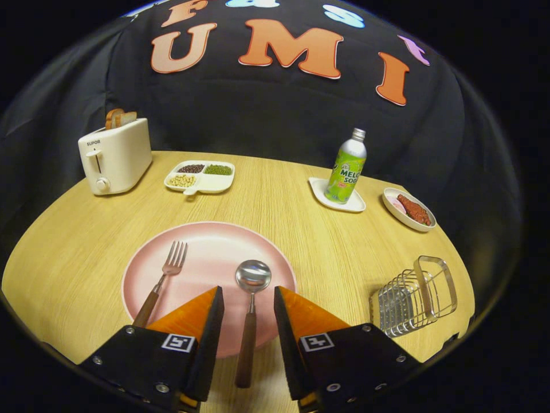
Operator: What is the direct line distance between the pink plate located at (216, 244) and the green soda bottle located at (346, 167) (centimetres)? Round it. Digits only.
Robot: 30
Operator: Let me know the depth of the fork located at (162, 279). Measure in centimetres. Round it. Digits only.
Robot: 17
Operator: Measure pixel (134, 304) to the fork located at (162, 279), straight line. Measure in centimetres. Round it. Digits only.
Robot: 5
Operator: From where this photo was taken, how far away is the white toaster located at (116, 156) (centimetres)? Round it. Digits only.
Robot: 25
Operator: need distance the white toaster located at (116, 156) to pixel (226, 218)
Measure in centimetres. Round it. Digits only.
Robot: 26
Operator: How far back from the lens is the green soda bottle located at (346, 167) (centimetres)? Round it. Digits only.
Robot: 36
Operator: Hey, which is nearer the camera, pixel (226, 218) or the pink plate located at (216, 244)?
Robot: pink plate located at (216, 244)
